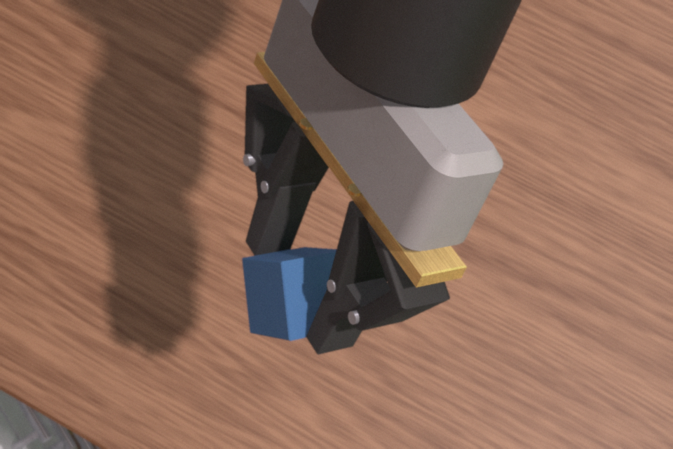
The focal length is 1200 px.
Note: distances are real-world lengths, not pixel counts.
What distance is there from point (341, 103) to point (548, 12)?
386mm

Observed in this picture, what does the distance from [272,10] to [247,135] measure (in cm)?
30.8

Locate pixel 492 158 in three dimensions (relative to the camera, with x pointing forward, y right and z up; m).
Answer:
(0.363, 0.047, 0.020)

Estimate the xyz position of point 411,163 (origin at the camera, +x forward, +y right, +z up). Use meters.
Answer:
(0.364, 0.023, 0.019)

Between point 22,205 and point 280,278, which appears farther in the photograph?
point 22,205

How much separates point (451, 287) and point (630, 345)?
107mm

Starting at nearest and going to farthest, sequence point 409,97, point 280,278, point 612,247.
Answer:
point 409,97 → point 280,278 → point 612,247

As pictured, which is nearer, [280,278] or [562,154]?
[280,278]

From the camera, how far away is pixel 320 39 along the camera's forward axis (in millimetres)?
368

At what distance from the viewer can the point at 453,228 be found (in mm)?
375

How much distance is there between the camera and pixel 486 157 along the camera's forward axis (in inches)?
14.25

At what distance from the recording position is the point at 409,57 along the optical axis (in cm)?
35.2

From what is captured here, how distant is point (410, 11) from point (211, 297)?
14.96 inches

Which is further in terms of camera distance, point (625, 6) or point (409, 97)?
point (625, 6)

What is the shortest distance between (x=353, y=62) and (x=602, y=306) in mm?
380

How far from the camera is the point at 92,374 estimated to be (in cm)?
68.5

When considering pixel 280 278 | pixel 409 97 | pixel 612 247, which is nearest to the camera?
pixel 409 97

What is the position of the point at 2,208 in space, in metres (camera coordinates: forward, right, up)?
(0.710, -0.197, 0.010)

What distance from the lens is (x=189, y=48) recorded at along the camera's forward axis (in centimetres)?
73.6

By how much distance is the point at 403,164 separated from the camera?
0.367 m

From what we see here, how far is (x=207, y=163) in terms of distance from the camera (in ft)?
2.352

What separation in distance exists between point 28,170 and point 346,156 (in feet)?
1.228

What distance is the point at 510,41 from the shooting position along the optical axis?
737 millimetres
